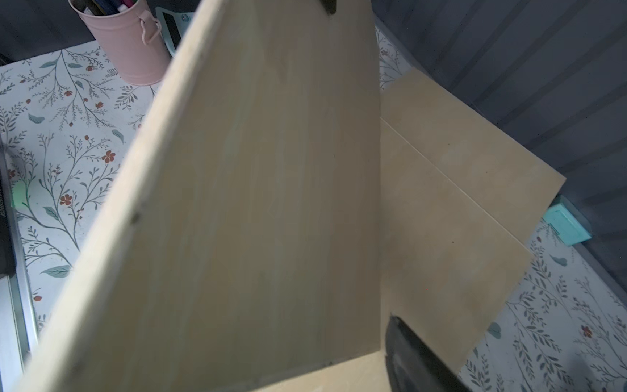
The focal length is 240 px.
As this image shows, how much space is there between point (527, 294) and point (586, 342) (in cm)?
8.8

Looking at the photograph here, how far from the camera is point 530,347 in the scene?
353 mm

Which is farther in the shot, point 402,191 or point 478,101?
point 478,101

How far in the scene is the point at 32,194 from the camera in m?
0.321

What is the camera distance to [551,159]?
1.411 ft

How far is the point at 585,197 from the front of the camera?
417 mm

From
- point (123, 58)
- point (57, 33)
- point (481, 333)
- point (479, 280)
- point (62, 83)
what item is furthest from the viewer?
point (57, 33)

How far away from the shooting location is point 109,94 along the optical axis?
0.393 metres

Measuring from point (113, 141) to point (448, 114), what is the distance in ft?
1.808

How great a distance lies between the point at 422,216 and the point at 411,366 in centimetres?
28.5

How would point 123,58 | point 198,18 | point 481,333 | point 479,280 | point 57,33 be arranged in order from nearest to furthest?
point 198,18 → point 481,333 → point 479,280 → point 123,58 → point 57,33

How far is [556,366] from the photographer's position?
0.350 m

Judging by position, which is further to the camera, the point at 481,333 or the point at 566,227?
the point at 566,227

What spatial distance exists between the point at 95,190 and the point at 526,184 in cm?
64.1

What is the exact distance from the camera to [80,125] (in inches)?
14.42

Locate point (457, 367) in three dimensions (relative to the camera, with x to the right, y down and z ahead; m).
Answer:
(0.155, 0.174, 0.277)

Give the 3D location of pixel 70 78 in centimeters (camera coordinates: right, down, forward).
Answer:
(-42.1, -18.9, 39.2)

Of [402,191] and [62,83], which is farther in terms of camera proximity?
[62,83]

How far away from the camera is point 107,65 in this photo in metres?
0.411

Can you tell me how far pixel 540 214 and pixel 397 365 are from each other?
1.333 feet

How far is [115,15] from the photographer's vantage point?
0.303 meters

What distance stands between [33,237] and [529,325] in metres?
0.692

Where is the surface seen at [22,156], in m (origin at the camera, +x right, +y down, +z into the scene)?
(-0.438, -0.055, 0.337)
